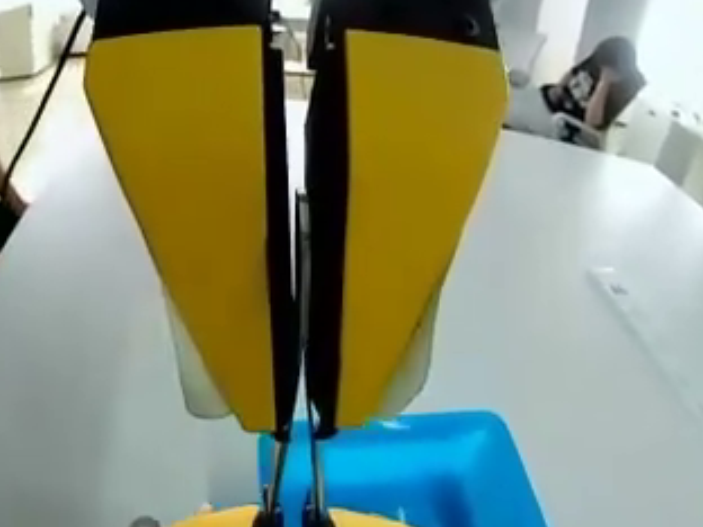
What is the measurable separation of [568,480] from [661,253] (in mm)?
460

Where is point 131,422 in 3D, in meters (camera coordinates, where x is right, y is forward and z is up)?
(-0.121, 0.234, -0.088)

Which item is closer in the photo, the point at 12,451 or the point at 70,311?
the point at 12,451

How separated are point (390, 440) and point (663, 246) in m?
0.59

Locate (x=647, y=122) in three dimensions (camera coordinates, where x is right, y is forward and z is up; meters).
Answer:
(1.911, 2.531, 0.919)

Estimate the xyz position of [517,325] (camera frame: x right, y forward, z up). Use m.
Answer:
(0.137, 0.374, -0.049)

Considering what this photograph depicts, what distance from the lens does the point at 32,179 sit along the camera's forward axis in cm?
168.9

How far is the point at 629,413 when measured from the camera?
31.2 centimetres

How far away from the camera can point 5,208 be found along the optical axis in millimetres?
732

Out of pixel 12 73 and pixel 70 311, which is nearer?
pixel 70 311

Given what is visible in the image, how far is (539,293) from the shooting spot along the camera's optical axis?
1.370 feet

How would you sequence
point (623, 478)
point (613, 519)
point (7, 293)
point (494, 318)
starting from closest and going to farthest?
point (613, 519)
point (623, 478)
point (7, 293)
point (494, 318)

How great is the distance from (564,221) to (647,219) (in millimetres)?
228

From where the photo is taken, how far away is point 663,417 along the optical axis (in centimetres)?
31.3

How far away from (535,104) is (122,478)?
2245 mm

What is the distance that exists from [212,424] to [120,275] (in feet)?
0.51

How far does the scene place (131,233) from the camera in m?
0.38

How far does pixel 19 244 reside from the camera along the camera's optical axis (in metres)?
0.34

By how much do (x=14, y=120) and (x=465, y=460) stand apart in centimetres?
301.0

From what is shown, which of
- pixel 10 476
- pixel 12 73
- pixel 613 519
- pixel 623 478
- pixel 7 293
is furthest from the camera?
pixel 12 73

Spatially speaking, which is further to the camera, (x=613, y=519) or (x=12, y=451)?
(x=613, y=519)

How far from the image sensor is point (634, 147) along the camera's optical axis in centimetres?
265.9

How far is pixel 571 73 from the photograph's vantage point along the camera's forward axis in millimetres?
1995
